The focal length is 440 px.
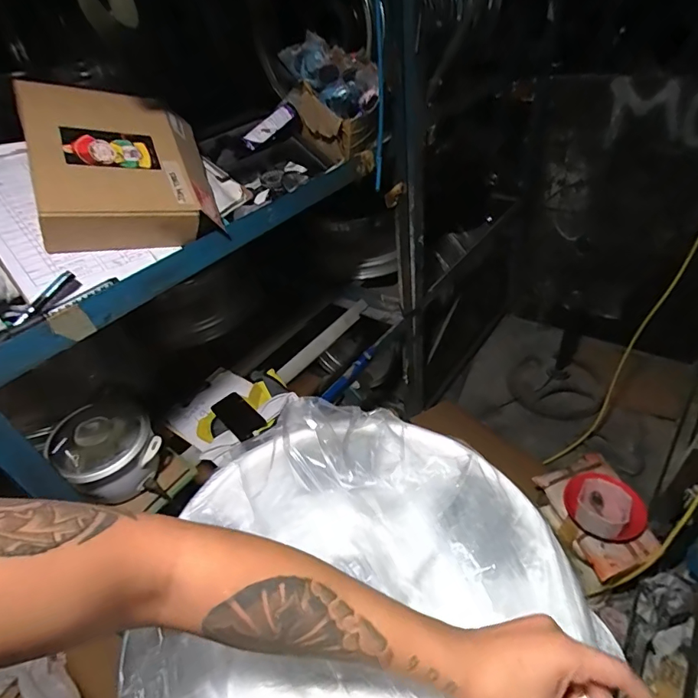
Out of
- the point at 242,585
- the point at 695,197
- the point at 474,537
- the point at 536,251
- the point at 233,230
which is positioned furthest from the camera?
the point at 536,251

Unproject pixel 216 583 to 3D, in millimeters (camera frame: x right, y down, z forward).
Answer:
(-93, 164, 310)

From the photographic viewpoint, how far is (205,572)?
0.31 m

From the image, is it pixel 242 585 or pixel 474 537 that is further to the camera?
pixel 474 537

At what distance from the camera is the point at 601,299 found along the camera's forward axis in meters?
2.28

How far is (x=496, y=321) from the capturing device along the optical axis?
2.48m

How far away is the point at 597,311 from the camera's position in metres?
2.32

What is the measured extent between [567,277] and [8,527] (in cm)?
248.0

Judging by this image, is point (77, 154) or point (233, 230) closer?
point (77, 154)

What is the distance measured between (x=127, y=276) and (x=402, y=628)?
58.5cm

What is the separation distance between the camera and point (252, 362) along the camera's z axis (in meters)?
1.37

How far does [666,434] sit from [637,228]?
0.93 metres

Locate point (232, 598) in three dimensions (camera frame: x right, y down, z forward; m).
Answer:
(-0.082, 0.176, 0.312)

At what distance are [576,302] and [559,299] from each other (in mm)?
87

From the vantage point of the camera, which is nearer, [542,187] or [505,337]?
[542,187]

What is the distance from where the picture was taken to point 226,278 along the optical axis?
5.099 feet

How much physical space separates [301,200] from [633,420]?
6.009ft

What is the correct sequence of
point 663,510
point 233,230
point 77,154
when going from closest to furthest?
point 77,154
point 233,230
point 663,510

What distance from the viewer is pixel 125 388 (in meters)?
1.21

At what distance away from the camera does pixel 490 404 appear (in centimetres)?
217.1

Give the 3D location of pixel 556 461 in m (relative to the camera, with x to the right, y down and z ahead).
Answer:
(0.864, 0.469, 1.839)

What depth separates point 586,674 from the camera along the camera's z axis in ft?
1.10

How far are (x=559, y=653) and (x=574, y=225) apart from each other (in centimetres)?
219.5
